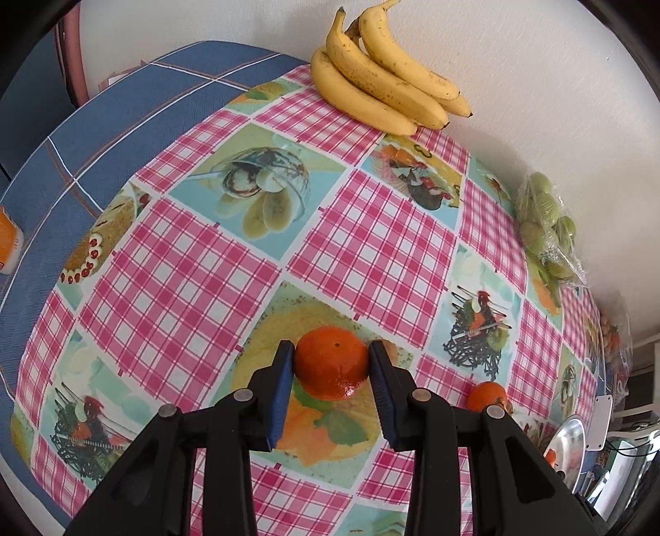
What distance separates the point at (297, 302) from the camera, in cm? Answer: It's about 17.3cm away.
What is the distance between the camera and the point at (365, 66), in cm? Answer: The camera is 21.0cm from the point at (365, 66).
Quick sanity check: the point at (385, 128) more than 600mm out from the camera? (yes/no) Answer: No
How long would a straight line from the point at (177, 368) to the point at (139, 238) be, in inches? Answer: I get 4.1in.
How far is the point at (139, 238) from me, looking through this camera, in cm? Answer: Approximately 15.4cm.
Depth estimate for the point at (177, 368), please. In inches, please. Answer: Depth: 5.4in.
